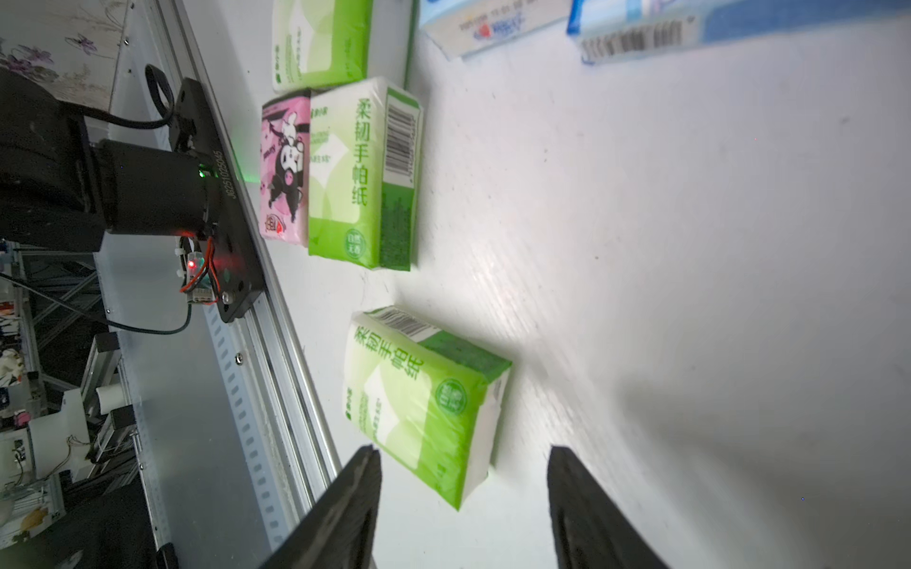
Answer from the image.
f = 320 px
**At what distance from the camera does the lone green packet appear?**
From the viewpoint of this photo, the lone green packet is 123 millimeters away.

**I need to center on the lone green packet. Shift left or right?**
The side of the gripper that the lone green packet is on is the left.

